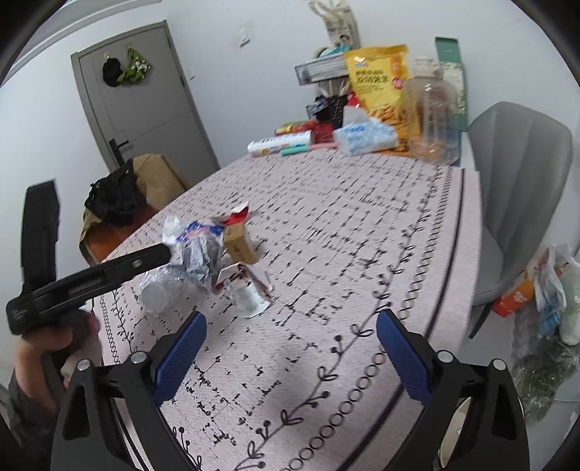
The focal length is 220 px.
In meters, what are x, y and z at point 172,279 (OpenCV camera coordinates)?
(-0.156, 0.041, 0.263)

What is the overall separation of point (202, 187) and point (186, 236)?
32.7 centimetres

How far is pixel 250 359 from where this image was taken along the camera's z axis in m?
0.179

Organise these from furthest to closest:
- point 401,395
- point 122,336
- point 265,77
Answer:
point 265,77 > point 122,336 > point 401,395

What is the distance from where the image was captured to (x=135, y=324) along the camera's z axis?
0.243m

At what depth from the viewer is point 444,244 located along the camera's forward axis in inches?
8.49

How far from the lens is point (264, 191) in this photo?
428 mm

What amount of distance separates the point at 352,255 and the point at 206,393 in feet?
0.682

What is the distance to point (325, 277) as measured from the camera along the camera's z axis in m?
0.230

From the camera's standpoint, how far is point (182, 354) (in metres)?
0.082

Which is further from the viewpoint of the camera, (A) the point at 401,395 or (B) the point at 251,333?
(B) the point at 251,333

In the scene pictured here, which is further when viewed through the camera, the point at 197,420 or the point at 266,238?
the point at 266,238

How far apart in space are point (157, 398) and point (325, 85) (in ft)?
3.156

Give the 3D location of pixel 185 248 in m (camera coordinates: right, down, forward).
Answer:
(-0.125, 0.000, 0.244)

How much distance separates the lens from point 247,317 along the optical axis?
216 millimetres

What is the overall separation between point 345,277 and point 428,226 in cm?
13.5

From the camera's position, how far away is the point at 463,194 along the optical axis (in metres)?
0.272
